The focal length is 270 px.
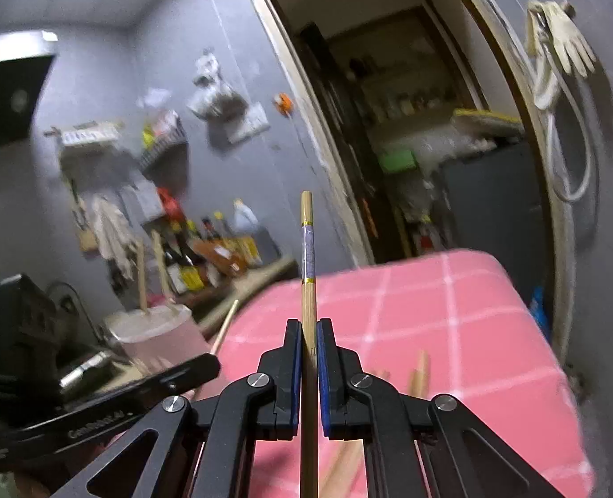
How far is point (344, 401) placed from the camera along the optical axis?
72mm

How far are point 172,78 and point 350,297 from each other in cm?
119.8

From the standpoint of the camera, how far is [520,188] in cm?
89.4

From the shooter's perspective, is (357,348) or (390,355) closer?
(390,355)

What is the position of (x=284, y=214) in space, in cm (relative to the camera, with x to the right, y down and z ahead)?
(-7.8, -11.9, 95.2)

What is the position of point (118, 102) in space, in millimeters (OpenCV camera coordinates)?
(-898, -708, 937)

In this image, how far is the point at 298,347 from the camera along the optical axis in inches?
3.94

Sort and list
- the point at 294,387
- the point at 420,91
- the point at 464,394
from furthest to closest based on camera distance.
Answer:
the point at 420,91, the point at 464,394, the point at 294,387

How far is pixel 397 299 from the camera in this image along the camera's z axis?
38.3cm

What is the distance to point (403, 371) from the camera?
0.246 meters

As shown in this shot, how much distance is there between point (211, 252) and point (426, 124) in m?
1.766

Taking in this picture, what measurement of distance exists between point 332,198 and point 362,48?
1702mm

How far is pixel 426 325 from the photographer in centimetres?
29.9

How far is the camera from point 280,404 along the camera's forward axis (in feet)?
0.232

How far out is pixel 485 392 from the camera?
0.172 m

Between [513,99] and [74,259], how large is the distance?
6.510ft

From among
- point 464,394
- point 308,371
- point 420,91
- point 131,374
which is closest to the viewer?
point 308,371

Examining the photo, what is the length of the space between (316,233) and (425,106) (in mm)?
1541

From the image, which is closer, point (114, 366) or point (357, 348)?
point (357, 348)

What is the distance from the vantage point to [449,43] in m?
1.335

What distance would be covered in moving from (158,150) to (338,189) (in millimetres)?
749

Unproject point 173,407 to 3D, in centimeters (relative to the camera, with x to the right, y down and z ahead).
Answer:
(-3.7, 4.4, 6.0)

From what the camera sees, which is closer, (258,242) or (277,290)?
(277,290)
